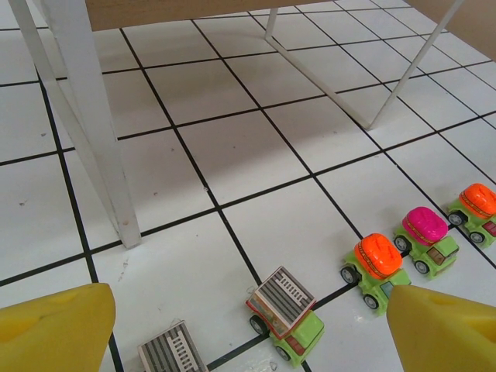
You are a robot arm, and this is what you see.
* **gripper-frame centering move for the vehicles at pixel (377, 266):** Right: 8.7 cm, then down: 6.7 cm.
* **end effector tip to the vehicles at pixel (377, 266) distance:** 14.4 cm.
